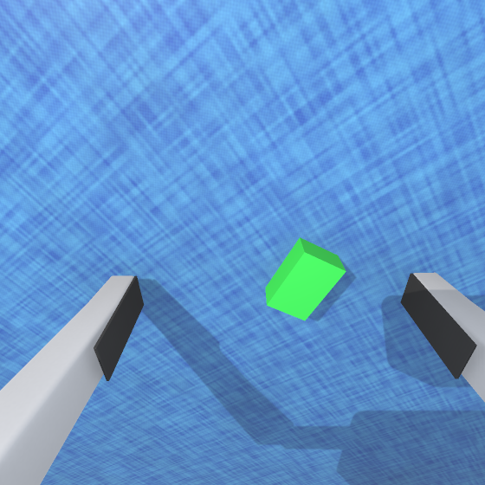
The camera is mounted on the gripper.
hand-cam up/down offset from the tool axis to the block seen at (303, 280) ... 0.9 centimetres up
the block seen at (303, 280) lateral offset from the gripper axis ... 1.1 centimetres to the right
point (88, 474) side-to-side offset from the gripper axis ... 12.3 centimetres to the left
